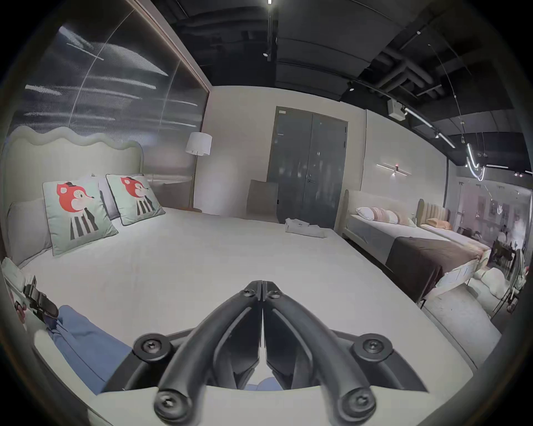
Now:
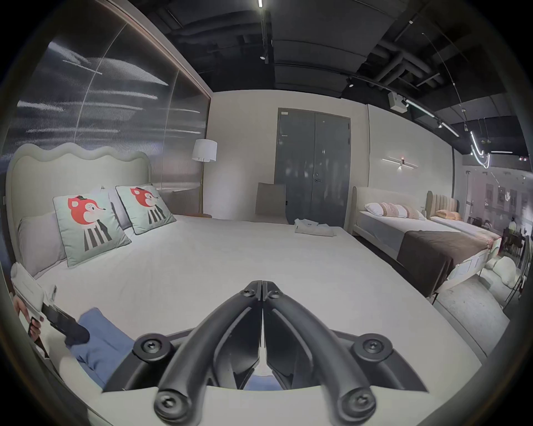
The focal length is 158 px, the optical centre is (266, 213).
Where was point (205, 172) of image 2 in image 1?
[198, 165]
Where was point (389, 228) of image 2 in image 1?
[379, 233]
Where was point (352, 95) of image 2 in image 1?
[352, 99]
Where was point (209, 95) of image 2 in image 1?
[208, 89]
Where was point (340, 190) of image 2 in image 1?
[332, 193]
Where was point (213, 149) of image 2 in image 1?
[207, 143]
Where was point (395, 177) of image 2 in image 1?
[388, 183]
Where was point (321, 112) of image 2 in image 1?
[319, 114]
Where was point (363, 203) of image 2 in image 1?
[354, 206]
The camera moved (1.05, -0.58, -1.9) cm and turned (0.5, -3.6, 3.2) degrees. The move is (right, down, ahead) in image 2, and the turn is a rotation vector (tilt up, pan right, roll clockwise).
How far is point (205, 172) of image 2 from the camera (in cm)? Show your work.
In image 1: (198, 165)
Lens distortion: too large to triangulate
Depth by eye ≈ 281.6 cm
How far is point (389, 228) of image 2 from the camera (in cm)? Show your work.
In image 1: (379, 233)
Lens distortion: too large to triangulate
Depth by eye ≈ 164.5 cm
